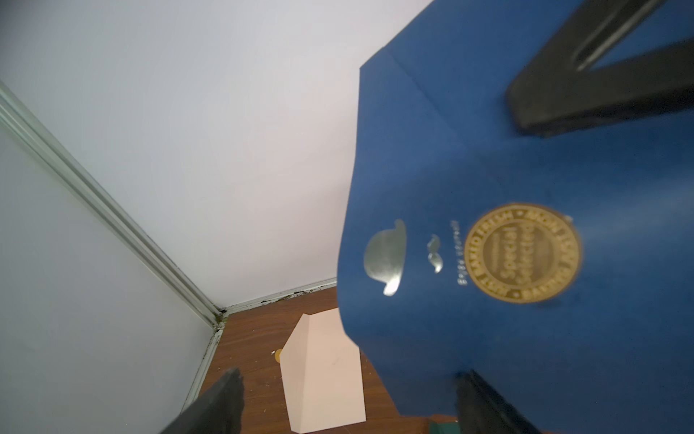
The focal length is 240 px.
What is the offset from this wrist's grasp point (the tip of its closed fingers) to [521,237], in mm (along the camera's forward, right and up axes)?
(-24, 51, 50)

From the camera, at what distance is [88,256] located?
43.7 centimetres

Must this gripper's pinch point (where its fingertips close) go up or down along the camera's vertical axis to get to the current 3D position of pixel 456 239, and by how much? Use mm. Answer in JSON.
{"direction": "up", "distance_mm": 49}

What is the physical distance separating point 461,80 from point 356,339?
9.8 cm

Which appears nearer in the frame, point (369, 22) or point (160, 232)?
point (369, 22)

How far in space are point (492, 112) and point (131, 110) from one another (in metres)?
0.538

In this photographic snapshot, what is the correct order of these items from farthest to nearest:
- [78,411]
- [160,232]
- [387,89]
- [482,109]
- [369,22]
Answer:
[160,232] → [78,411] → [369,22] → [387,89] → [482,109]

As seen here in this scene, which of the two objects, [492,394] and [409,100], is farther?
[409,100]

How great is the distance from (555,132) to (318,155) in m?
0.408

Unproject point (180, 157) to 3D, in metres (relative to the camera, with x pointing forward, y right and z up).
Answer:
(0.445, -0.305, 0.131)

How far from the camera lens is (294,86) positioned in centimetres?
38.4

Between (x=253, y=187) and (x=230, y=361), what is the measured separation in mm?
355

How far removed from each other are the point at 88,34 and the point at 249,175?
269 mm

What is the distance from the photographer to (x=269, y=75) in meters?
0.376

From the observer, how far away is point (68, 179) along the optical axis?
0.429 metres

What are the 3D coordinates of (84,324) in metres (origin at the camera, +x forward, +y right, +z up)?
(0.408, -0.444, -0.141)

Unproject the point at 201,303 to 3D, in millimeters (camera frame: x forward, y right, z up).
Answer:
(630, -376, -166)

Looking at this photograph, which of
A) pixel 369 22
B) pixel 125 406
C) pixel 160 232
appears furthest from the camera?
pixel 160 232

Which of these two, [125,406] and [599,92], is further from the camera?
[125,406]

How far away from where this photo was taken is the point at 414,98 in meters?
0.101

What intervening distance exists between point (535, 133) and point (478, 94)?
0.079 ft

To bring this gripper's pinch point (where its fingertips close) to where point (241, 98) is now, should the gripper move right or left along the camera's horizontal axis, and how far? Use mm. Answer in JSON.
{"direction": "left", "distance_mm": 171}

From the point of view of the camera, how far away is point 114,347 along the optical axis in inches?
17.37

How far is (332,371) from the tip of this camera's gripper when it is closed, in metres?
0.395

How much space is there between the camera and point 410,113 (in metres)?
0.101

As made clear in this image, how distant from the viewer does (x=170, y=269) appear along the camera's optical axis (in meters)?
0.575

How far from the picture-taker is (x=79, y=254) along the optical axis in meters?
0.425
